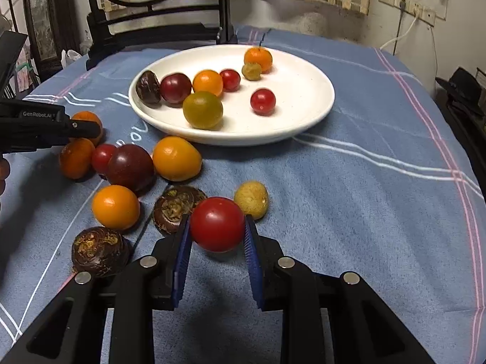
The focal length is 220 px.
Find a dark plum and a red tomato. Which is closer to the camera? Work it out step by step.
Dark plum: at (129, 167), depth ~ 16.3 cm
Red tomato: at (217, 226), depth ~ 10.7 cm
Compare the depths: 10.7 < 16.3
Closer to the camera: red tomato
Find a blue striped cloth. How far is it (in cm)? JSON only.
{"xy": [360, 190], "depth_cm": 16.7}
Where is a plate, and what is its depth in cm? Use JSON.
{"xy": [234, 136], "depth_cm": 17.2}
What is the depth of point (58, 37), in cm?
103.1
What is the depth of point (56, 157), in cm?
22.2
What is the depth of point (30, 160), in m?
0.223
